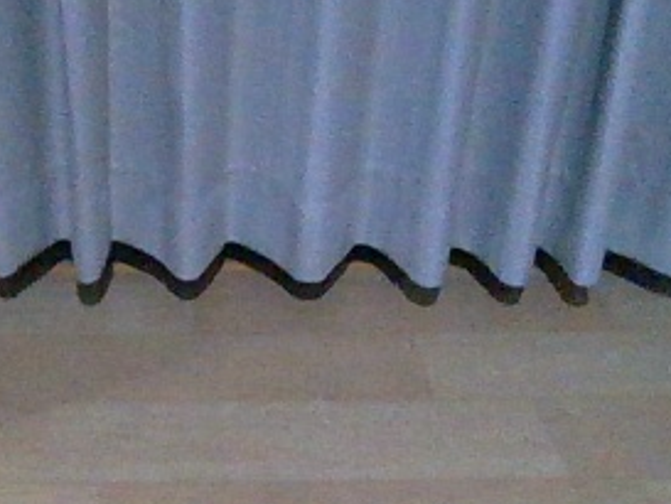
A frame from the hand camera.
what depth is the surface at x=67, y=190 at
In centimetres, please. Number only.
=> 107.2
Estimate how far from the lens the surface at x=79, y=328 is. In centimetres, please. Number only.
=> 110.9
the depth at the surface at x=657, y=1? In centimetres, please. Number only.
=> 99.2
